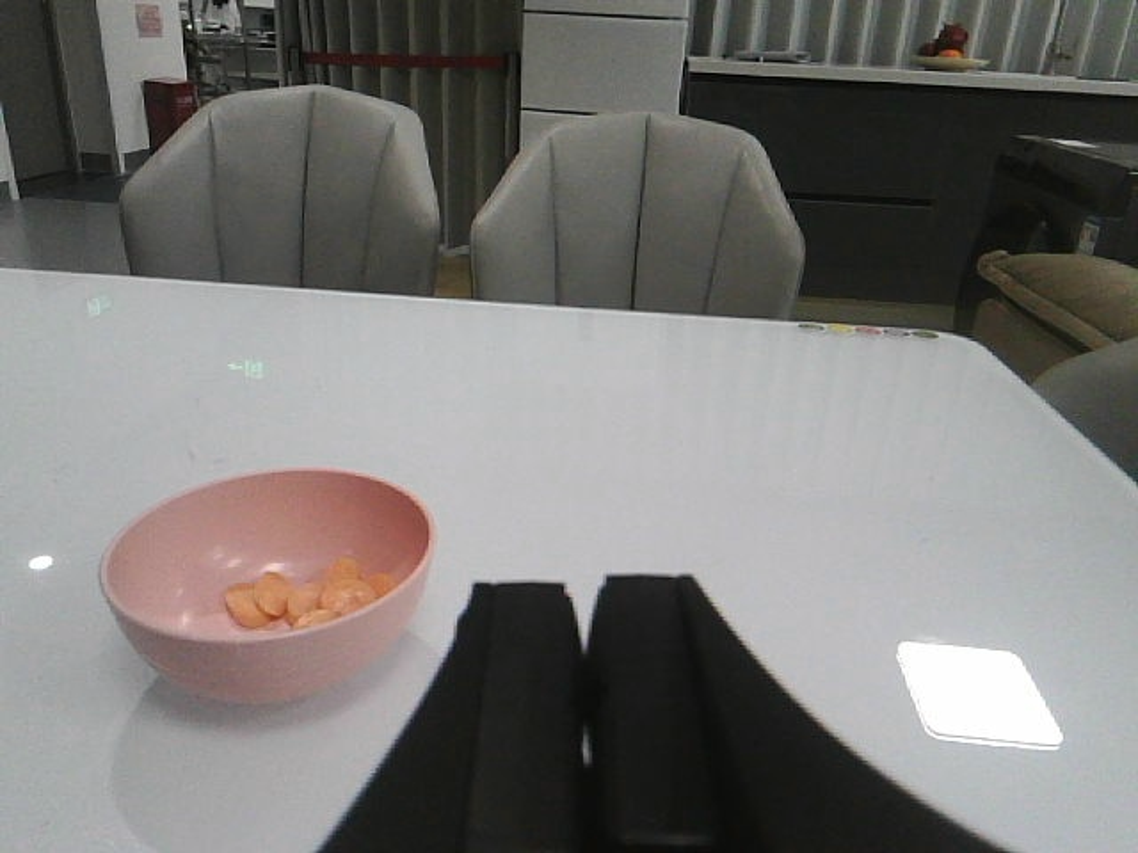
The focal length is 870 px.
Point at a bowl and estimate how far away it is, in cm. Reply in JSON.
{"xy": [216, 537], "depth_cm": 41.9}
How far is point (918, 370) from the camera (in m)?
0.784
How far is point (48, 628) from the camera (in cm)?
40.7
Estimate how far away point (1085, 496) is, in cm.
57.9
